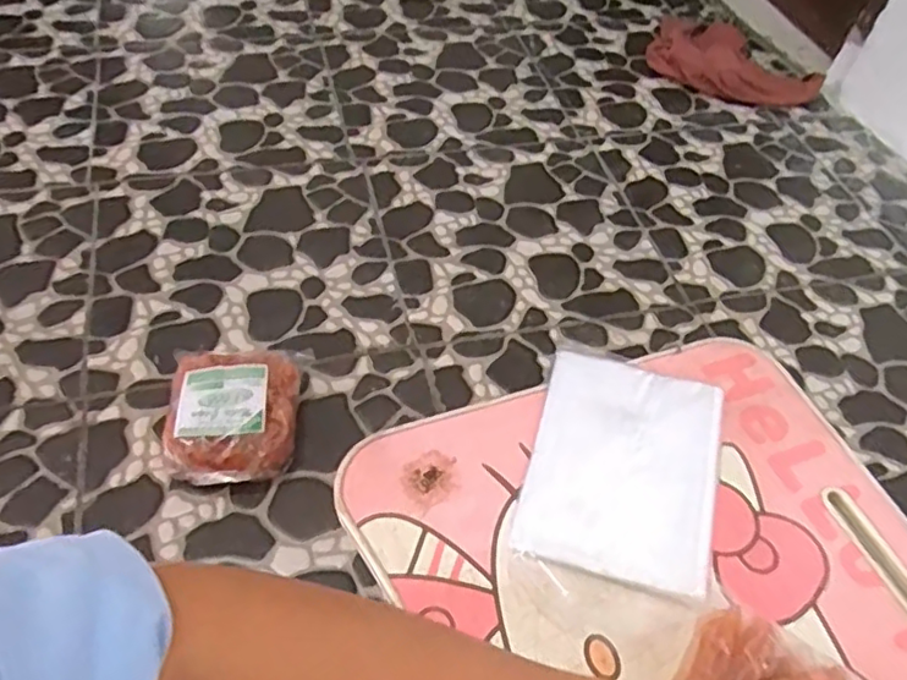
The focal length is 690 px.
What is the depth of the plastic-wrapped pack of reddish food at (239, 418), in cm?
79.5
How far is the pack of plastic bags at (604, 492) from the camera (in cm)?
51.7
